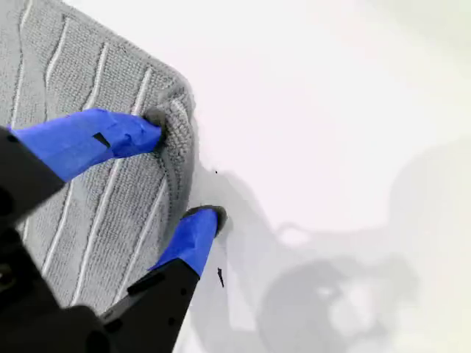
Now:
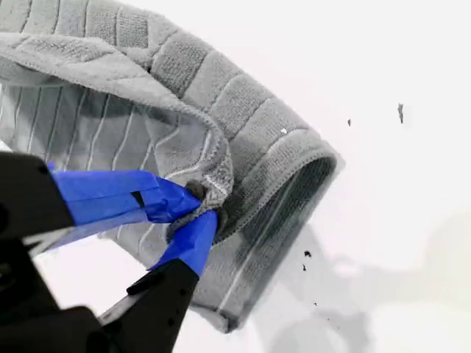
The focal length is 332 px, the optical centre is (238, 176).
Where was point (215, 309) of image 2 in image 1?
out of view
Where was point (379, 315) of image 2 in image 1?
out of view
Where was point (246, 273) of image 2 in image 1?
out of view
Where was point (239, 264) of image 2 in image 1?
out of view
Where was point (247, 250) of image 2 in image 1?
out of view
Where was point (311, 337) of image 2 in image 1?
out of view
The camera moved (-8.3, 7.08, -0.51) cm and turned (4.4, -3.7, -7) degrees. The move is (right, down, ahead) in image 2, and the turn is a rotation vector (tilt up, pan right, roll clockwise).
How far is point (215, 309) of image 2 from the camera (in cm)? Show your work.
In image 1: out of view, so can't triangulate
Depth by eye ≈ 20.1 cm
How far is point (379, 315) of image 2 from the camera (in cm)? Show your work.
In image 1: out of view, so can't triangulate
Depth by eye ≈ 16.8 cm
